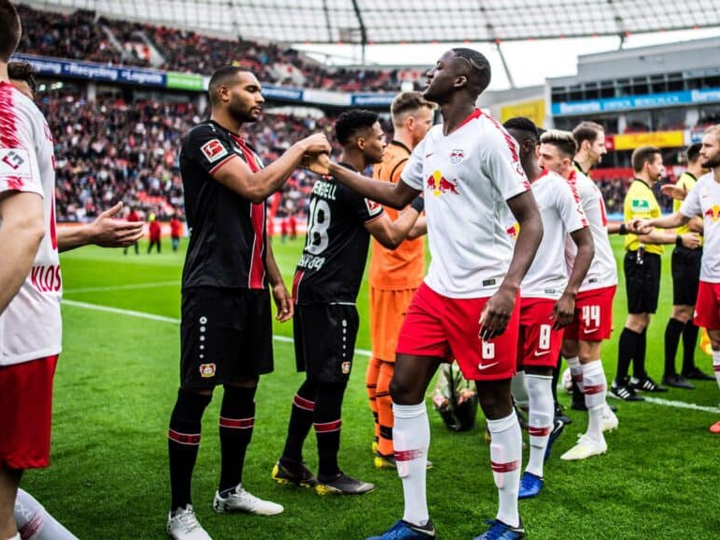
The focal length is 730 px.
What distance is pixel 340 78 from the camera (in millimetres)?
61391

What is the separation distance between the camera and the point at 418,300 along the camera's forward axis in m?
3.61

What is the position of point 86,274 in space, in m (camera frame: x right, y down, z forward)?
(-6.79, 0.11, 18.59)

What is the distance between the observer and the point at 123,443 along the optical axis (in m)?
5.34

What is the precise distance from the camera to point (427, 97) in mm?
3598

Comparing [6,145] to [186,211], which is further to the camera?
[186,211]

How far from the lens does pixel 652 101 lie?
50.1 meters

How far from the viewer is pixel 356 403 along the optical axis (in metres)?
6.51

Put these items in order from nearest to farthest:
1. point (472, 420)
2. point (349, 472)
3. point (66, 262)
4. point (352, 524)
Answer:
point (352, 524) → point (349, 472) → point (472, 420) → point (66, 262)

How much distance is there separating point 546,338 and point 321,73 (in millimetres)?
58916

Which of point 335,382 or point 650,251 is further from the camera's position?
point 650,251

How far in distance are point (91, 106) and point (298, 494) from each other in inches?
1793

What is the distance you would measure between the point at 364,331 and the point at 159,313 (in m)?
3.91

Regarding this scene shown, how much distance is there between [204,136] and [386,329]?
196 centimetres

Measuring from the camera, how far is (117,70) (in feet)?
152

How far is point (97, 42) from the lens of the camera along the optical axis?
161 ft

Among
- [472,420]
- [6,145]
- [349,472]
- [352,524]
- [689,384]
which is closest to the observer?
[6,145]

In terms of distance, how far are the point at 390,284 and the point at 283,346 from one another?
15.3 ft

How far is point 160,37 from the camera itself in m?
53.8

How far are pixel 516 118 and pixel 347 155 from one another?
1.14 m

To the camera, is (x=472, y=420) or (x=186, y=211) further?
(x=472, y=420)

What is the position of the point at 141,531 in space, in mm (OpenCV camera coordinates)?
(-1107, 1325, 3768)

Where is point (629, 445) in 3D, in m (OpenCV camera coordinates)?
(1.91, 1.25, 5.07)
